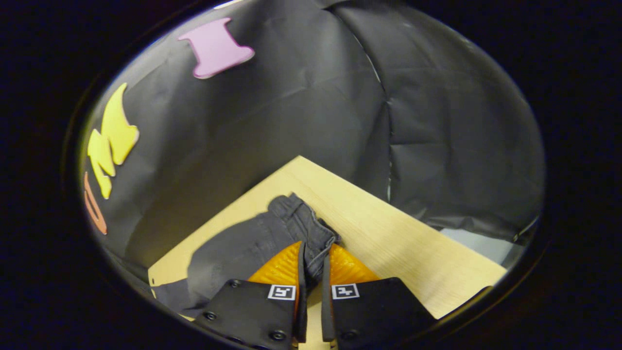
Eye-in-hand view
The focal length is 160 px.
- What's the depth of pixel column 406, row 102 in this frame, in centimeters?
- 44.0 cm
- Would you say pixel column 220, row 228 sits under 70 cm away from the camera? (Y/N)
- Y
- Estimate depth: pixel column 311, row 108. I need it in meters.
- 0.424 m
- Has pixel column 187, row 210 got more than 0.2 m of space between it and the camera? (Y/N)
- Y
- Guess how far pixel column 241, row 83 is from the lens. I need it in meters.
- 0.289 m
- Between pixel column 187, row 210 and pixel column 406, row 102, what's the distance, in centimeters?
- 84.6 cm
